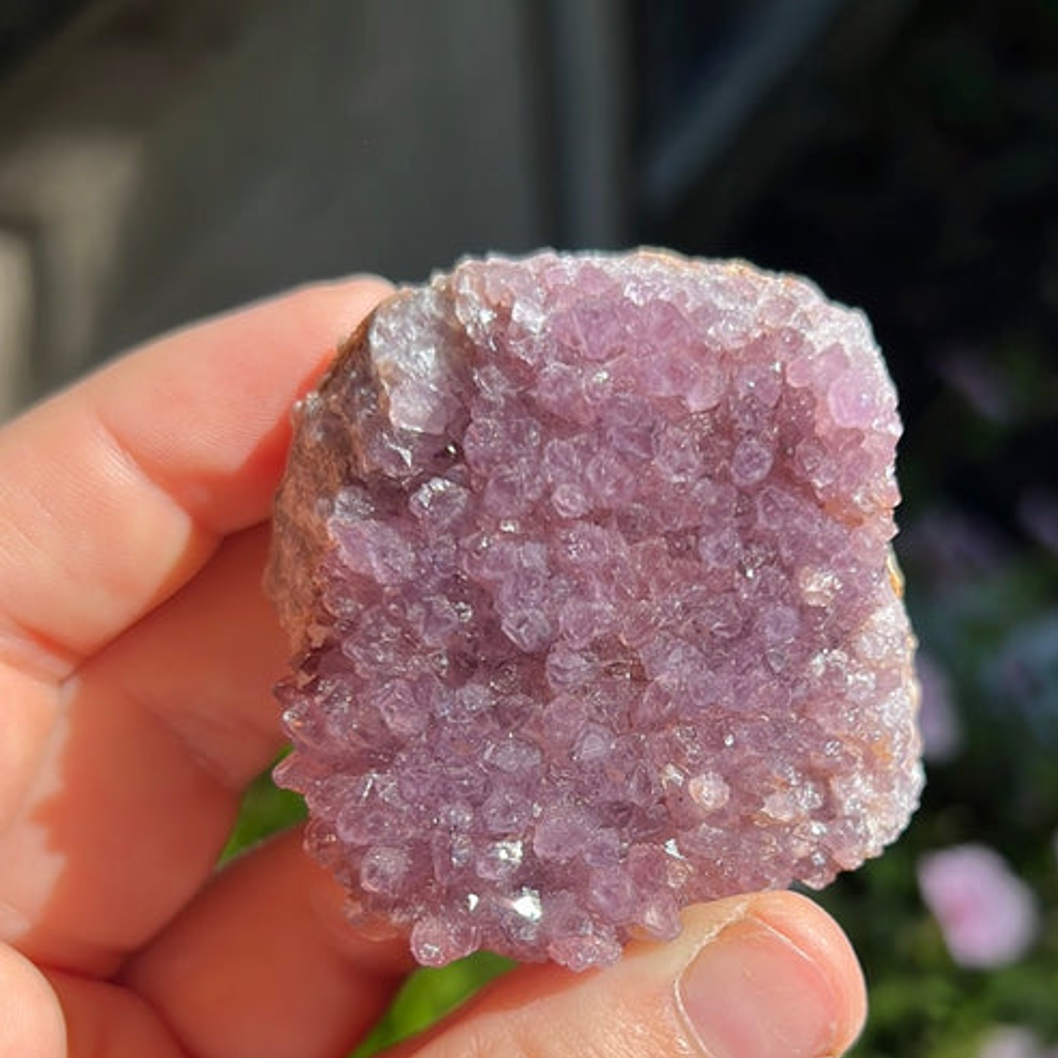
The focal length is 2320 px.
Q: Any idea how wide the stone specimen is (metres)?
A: around 0.055 m
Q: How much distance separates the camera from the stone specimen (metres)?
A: around 0.193 m
